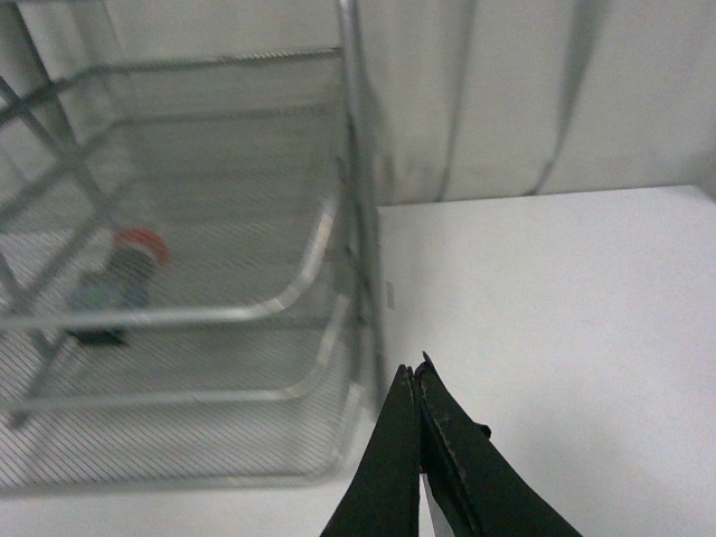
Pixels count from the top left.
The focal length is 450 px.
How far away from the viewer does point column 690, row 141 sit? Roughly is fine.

0.49 m.

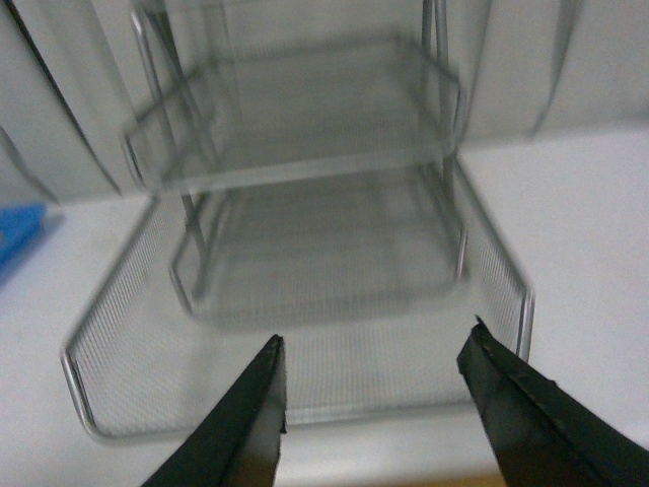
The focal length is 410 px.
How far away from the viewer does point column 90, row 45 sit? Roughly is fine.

0.51 m.

